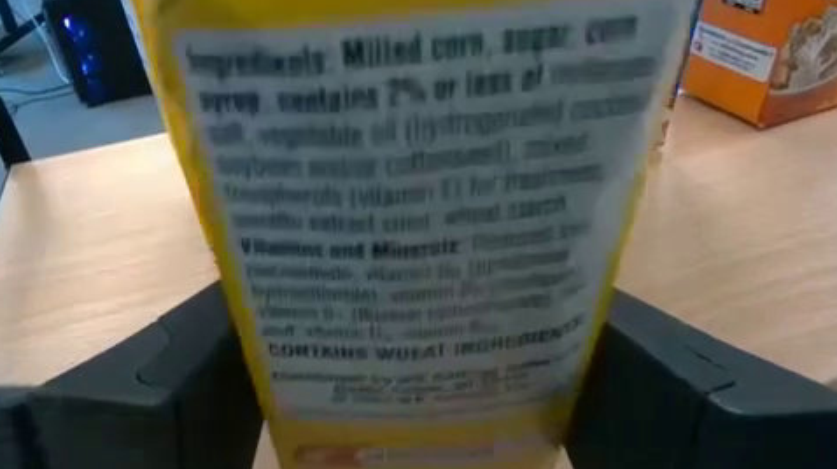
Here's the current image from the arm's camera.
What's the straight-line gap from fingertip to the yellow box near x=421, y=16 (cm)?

7.3

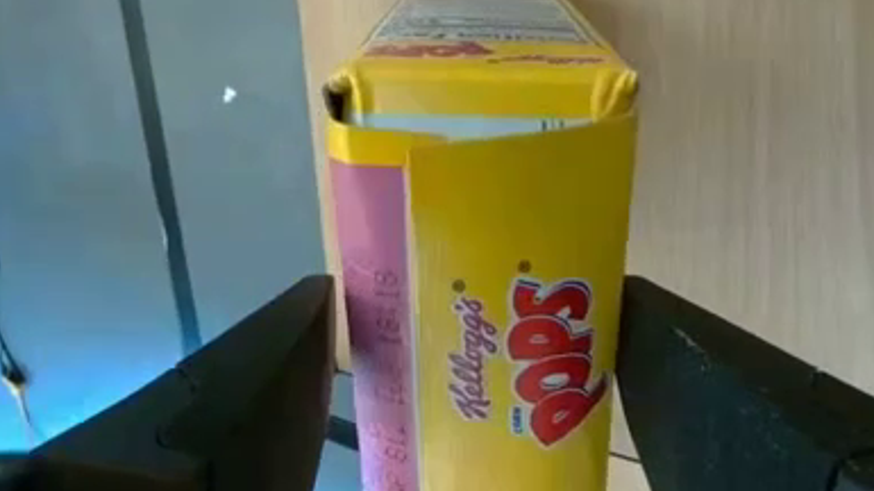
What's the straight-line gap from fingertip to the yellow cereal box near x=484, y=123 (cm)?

3.5

